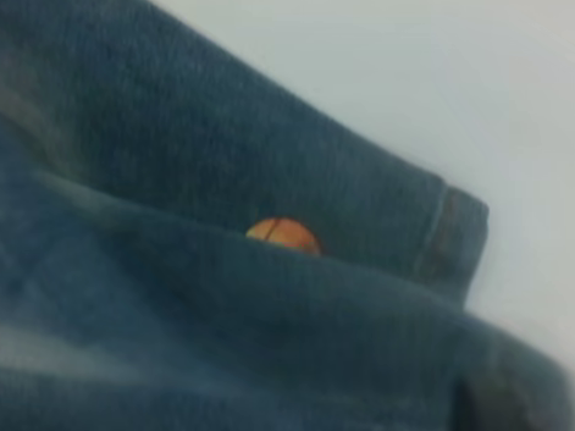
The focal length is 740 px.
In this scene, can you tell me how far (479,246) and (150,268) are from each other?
0.116 metres

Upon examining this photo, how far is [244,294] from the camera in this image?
255 mm

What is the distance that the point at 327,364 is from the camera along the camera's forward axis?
0.252 m

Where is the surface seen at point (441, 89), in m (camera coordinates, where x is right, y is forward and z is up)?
(0.057, 0.281, 0.047)

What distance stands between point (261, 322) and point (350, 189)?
0.057 m

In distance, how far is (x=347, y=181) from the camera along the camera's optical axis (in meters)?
0.267

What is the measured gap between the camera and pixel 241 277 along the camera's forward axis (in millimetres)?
256

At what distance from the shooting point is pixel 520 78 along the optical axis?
28.5cm

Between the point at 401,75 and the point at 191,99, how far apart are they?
79 mm

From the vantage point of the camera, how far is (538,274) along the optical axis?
26.7 centimetres

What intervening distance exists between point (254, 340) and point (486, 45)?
14.2 centimetres

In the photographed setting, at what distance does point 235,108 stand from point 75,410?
0.389 feet

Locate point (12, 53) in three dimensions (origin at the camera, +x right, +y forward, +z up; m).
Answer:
(-0.099, 0.268, 0.059)

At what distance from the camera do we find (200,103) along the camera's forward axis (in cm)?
26.9

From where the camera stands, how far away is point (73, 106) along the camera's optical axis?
0.266 m

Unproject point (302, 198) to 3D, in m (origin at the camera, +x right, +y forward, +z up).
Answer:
(0.005, 0.266, 0.006)

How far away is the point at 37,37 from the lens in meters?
0.269
